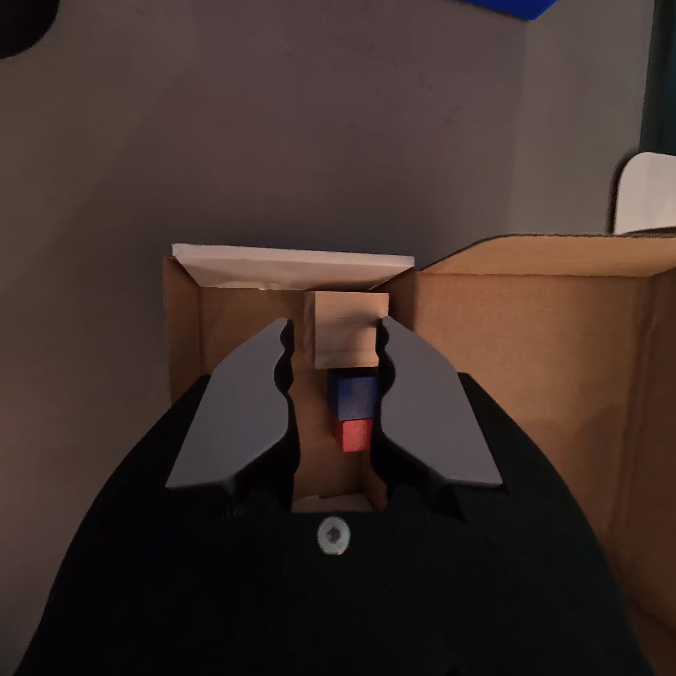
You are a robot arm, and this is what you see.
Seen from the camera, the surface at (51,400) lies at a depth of 14.7 centimeters.
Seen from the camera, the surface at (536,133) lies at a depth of 20.5 centimeters.
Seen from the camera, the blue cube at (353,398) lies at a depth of 16.3 centimeters.
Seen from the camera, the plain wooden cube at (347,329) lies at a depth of 14.4 centimeters.
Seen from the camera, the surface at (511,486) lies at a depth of 6.2 centimeters.
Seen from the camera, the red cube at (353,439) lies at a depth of 17.0 centimeters.
